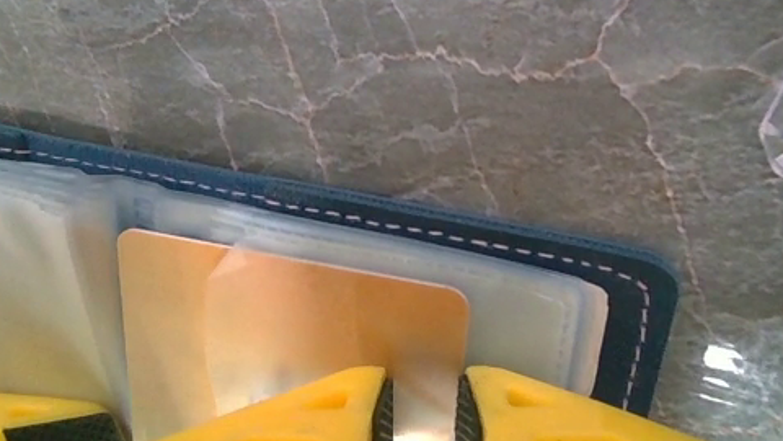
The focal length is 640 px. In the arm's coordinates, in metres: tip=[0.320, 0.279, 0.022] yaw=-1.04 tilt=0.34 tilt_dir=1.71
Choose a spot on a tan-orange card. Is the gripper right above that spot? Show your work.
Tan-orange card: pixel (289, 316)
Spot straight below the gripper: (428, 393)
Error right in the image ≈ -0.021 m
Error up in the image ≈ 0.010 m
Image right, in the arm's axes = (cos(yaw), sin(yaw)) = (cos(-1.04), sin(-1.04)) = (0.506, -0.862)
Image up, in the arm's axes = (-sin(yaw), cos(yaw)) = (0.862, 0.506)
Move = error right × image right + error up × image up = -0.021 × (0.506, -0.862) + 0.010 × (0.862, 0.506) = (-0.002, 0.023) m
New position = tip + move = (0.320, 0.279) + (-0.002, 0.023) = (0.318, 0.302) m
Length of the move = √((-0.002)² + 0.023²) = 0.023 m
Lined up (within 0.02 m)? 0.023 ≥ 0.02, so no
